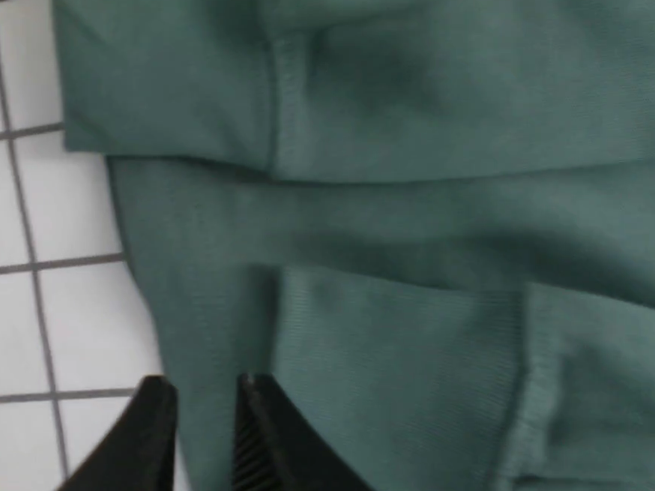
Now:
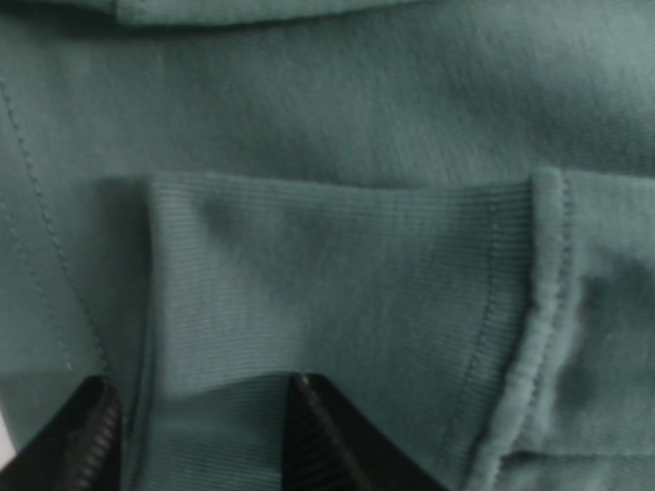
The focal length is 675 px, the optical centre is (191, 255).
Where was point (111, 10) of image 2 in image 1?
[266, 171]
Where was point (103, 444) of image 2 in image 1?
on the gripper
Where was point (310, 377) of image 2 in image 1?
on the gripper
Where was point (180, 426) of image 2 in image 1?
hidden
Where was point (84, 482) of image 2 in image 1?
on the gripper
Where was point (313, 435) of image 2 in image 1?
on the gripper
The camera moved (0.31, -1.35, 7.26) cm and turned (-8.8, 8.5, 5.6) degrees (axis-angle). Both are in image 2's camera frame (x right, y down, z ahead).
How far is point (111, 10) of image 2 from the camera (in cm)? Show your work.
Match in image 1: (266, 171)
Lens distortion: small
With the camera's turn undone = (266, 171) rotated by (8.8, -8.5, -5.6) degrees = (152, 61)
Parallax in y = 61 − 10 = 51 px
Pixels from centre = 61 − 255 = -194 px
Depth = (focal length × move down − pixels from centre × move ahead) ÷ parallax = (675 × (-1.35) − (-194) × 7.26) ÷ 51 = (-911.25 − (-1408.44)) ÷ 51 = 497.19 ÷ 51 = 9.7 cm
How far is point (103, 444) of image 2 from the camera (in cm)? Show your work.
Match in image 1: it moves with the camera, so can't triangulate
Depth by eye ≈ 9.8 cm
